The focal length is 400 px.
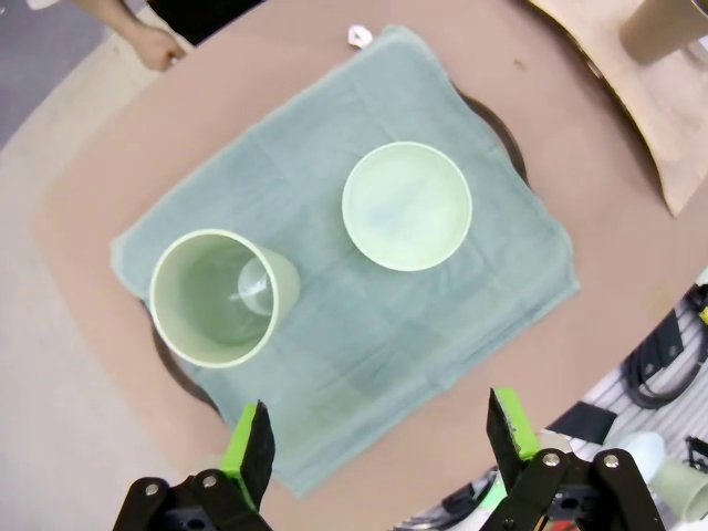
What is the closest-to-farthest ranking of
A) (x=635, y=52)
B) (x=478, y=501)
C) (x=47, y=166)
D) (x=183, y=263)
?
(x=183, y=263) → (x=635, y=52) → (x=478, y=501) → (x=47, y=166)

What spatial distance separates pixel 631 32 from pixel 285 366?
57.8 centimetres

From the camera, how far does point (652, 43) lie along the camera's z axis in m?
0.33

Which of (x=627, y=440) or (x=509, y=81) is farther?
(x=627, y=440)

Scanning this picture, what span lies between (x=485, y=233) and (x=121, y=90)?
1504 millimetres

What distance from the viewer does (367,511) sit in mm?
411

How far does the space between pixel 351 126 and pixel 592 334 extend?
352mm

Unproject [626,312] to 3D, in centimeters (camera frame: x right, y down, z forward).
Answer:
(32.3, 4.8, 40.0)

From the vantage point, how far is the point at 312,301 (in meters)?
0.40

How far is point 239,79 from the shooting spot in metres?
0.40

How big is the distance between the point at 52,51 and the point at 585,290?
211.5 cm

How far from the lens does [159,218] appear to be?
0.38m

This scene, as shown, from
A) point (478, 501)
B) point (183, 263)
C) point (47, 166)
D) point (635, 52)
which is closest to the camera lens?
point (183, 263)

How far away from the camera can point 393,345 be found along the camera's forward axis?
1.296 feet

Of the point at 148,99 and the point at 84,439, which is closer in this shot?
the point at 148,99

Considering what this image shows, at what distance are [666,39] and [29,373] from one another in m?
2.13

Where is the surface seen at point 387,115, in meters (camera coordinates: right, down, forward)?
(0.034, -0.159, 0.388)

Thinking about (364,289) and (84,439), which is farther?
(84,439)

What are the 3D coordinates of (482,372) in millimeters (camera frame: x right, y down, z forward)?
(137, 107, 405)

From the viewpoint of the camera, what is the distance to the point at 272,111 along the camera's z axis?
397mm

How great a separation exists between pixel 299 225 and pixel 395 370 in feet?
0.56

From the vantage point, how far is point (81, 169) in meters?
0.40

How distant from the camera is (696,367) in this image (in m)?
0.54
